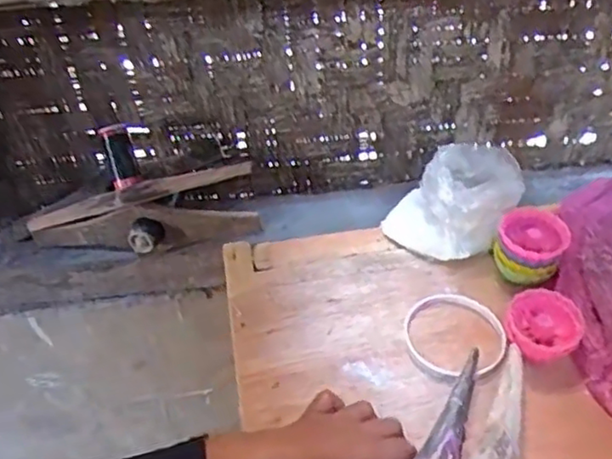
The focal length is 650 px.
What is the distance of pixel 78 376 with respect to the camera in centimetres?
97.6

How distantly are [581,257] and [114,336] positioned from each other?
624mm

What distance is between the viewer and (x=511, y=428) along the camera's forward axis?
47.6cm

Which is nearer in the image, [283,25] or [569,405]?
[569,405]

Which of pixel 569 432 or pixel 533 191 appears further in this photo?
pixel 533 191

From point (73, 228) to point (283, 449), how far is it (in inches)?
21.31

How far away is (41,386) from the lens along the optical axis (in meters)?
0.984

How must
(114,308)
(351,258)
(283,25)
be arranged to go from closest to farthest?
1. (351,258)
2. (283,25)
3. (114,308)

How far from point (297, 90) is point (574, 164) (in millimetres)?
421

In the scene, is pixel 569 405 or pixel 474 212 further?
pixel 474 212

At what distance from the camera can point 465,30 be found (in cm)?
80.8

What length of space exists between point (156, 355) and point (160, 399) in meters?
0.095

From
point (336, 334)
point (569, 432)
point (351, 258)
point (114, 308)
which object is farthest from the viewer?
point (114, 308)

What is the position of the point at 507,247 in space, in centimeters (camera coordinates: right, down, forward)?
(18.8, 1.7, 60.7)

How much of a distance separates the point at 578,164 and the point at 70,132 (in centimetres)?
71.6

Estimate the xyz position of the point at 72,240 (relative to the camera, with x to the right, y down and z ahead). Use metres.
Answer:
(-0.310, 0.014, 0.870)

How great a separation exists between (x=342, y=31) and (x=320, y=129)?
0.435ft

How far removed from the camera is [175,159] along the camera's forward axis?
0.886 meters

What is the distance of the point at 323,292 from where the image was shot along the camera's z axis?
2.074 ft

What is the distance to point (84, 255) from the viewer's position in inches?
34.22

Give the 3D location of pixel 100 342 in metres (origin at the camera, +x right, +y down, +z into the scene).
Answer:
(-0.292, 0.160, 0.930)

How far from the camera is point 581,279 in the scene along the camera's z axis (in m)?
0.630

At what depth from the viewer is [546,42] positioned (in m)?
0.819
